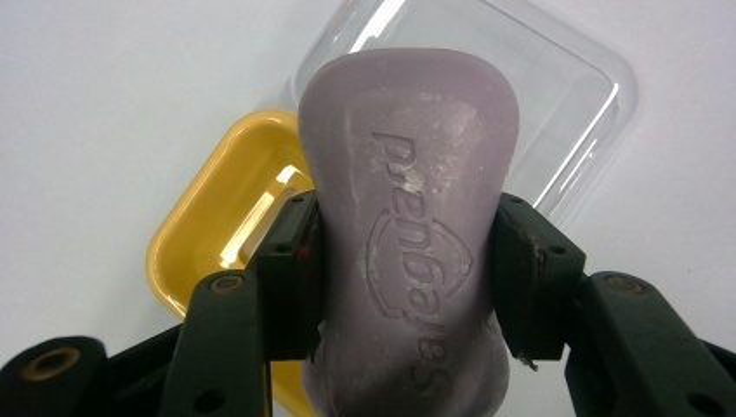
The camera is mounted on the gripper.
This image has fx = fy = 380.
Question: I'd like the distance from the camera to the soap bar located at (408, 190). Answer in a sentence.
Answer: The camera is 7.9 cm from the soap bar located at (408, 190).

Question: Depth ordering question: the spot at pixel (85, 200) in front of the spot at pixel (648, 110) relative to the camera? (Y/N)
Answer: N.

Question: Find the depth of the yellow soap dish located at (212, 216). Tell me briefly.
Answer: Close to 16.4 cm.

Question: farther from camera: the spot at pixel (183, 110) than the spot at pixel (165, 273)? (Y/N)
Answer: Y.

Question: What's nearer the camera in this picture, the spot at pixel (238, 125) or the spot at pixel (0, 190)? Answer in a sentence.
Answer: The spot at pixel (238, 125) sits closer.

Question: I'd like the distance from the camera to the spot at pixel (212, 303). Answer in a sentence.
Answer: I'd say 6.6 cm.

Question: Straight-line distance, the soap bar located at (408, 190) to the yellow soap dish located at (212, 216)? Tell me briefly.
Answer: Roughly 11.4 cm in a straight line.

